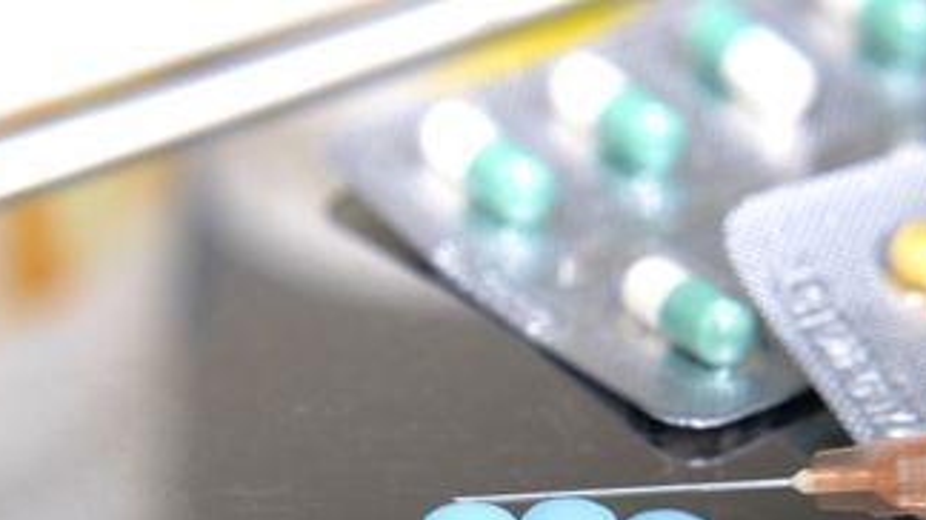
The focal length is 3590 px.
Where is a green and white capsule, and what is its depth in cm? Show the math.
Position in the image: (615, 115)
Opposite edges: (555, 67), (675, 161)
Size in pixels = sqrt((675 - 555)^2 + (161 - 67)^2) = 152 px
Actual size: about 1.3 cm
Depth = focal length * actual size / size in pixels = 3590 * 1.3 / 152 = 30.7 cm
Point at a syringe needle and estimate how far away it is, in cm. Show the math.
Position in the image: (641, 490)
Opposite edges: (455, 498), (795, 481)
Size in pixels = sqrt((795 - 455)^2 + (498 - 481)^2) = 340 px
Actual size: about 2.7 cm
Depth = focal length * actual size / size in pixels = 3590 * 2.7 / 340 = 28.5 cm
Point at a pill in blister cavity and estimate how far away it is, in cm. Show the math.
Position in the image: (690, 312)
Opposite edges: (627, 272), (750, 350)
Size in pixels = sqrt((750 - 627)^2 + (350 - 272)^2) = 146 px
Actual size: about 1.2 cm
Depth = focal length * actual size / size in pixels = 3590 * 1.2 / 146 = 29.5 cm
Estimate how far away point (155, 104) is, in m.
0.326
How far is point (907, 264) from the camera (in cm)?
29.1
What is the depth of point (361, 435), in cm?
28.5
